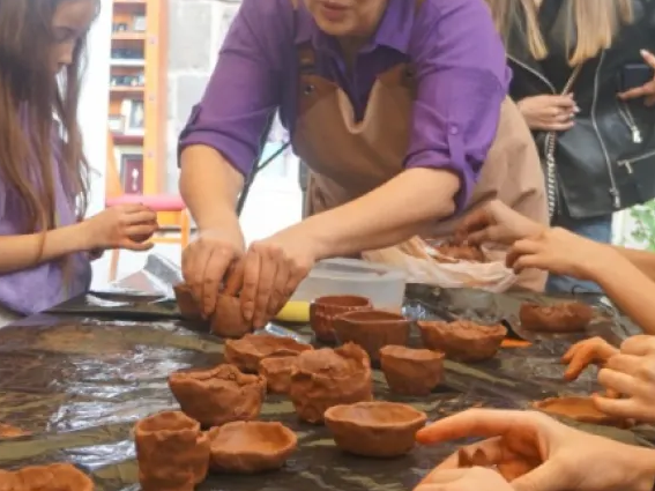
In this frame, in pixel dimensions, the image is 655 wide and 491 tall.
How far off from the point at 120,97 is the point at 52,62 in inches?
148

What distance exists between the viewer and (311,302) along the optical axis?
3182 mm

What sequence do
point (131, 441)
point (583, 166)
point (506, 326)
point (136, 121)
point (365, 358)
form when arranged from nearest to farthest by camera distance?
point (131, 441) → point (365, 358) → point (506, 326) → point (583, 166) → point (136, 121)

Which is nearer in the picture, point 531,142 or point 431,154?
point 431,154

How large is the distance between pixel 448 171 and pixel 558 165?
1481mm

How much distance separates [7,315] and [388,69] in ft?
4.33

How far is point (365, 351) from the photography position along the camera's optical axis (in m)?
2.61

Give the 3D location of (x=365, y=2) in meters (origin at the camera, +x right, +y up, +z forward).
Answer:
(0.10, 0.66, 3.41)

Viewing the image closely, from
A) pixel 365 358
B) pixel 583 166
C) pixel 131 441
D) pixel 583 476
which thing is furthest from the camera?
pixel 583 166

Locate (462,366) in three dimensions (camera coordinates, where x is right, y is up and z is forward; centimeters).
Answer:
(29, -26, 264)

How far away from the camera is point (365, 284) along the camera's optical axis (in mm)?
3393

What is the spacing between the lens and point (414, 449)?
2.03m

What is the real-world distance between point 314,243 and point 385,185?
33 centimetres

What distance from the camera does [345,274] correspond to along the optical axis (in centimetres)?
346

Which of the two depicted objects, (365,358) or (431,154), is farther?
(431,154)

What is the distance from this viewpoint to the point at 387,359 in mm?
2418

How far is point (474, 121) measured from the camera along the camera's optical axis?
3.47 m

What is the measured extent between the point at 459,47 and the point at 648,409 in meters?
1.70

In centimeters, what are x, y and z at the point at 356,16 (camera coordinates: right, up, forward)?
(8, 62, 343)

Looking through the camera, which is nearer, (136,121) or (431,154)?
(431,154)

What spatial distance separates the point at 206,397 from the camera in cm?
207

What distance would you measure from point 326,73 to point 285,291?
1.00 metres

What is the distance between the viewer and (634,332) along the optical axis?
3.30m
